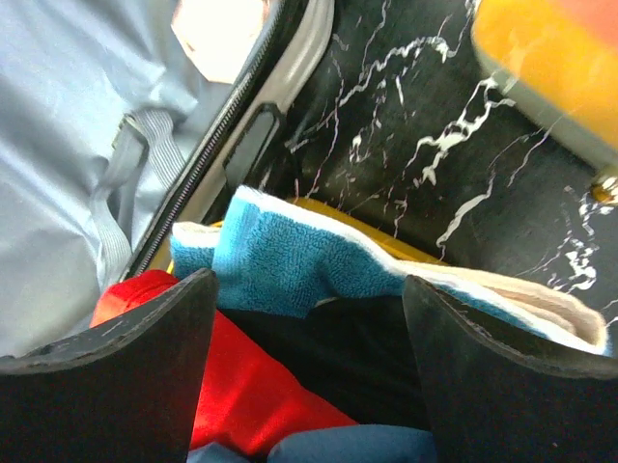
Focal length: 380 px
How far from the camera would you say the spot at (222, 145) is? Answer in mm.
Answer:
183
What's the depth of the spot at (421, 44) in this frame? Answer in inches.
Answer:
9.7
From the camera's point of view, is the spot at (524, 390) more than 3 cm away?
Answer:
Yep.
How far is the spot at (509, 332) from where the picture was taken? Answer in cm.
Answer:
8.9
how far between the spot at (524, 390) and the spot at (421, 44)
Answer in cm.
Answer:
23.7
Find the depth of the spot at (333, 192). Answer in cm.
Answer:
29.0
